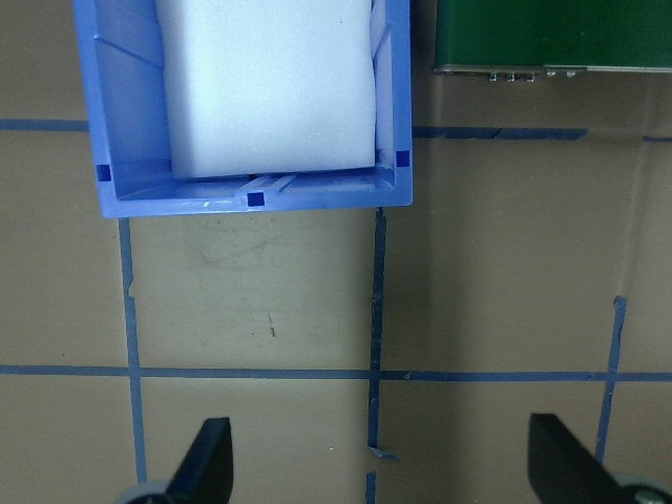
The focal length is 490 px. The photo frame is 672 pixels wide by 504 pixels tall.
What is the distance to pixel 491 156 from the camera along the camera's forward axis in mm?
443

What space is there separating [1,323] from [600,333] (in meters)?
0.593

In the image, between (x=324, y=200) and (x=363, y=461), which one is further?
(x=363, y=461)

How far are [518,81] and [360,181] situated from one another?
18.2 centimetres

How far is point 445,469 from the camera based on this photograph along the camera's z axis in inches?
20.20

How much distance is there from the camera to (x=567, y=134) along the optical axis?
17.28 inches

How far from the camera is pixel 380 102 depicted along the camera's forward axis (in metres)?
0.368

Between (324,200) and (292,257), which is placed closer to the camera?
(324,200)

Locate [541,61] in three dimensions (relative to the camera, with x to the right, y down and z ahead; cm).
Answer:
(14.8, -14.1, 35.8)

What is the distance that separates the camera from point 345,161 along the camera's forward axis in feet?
1.347

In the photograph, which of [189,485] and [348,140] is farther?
[348,140]

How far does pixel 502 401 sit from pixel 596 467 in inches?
16.15

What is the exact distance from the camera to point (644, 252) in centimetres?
46.2

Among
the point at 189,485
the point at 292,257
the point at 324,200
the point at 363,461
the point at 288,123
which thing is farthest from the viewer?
the point at 363,461

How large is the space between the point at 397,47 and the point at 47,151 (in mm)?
338

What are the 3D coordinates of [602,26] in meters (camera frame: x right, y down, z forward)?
(0.191, -0.165, 0.353)

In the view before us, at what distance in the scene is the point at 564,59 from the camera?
0.358 m

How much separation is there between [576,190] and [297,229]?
0.860 feet

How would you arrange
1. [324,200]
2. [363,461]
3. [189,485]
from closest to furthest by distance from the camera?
1. [189,485]
2. [324,200]
3. [363,461]

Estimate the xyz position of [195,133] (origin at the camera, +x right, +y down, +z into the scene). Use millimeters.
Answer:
(-120, -99, 404)

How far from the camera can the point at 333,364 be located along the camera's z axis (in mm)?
488

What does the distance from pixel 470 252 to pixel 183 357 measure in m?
0.302

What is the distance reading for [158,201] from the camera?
0.314 m
